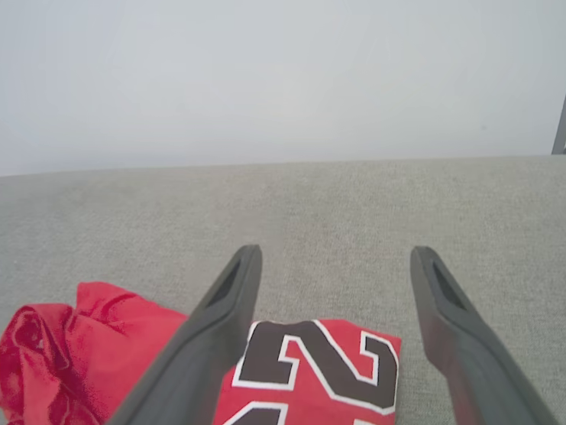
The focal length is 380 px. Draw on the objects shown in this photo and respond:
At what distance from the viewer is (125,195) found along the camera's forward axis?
0.466 m

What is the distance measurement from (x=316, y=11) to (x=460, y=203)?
13.18 inches

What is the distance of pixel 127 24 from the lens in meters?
0.585

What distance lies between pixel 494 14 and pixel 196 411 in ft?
1.762

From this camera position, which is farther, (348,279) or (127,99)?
(127,99)

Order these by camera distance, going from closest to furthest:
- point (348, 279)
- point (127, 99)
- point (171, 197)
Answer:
point (348, 279)
point (171, 197)
point (127, 99)

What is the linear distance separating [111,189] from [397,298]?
0.389 m

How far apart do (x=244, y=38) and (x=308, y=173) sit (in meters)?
0.253

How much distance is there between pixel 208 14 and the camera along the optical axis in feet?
1.775

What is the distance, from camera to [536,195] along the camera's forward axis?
0.302 metres

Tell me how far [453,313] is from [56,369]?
0.209m

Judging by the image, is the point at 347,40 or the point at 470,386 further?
the point at 347,40

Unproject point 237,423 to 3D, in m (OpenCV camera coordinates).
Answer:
(-0.020, 0.093, 0.166)

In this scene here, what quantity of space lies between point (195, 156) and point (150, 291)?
42.6 centimetres

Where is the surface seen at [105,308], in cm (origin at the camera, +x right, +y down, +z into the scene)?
(-10.7, 5.8, 24.2)

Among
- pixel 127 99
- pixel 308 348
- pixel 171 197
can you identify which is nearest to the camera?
pixel 308 348

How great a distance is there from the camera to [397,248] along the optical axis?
11.06 inches

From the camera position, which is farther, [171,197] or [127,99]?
[127,99]

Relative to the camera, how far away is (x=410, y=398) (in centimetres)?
19.0

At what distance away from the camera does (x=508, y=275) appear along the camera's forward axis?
0.778 ft

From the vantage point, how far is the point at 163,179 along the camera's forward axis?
19.20 inches

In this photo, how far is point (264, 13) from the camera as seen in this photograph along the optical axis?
1.701 feet

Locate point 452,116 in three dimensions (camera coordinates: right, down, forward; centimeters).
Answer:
(24.6, -14.1, 52.3)
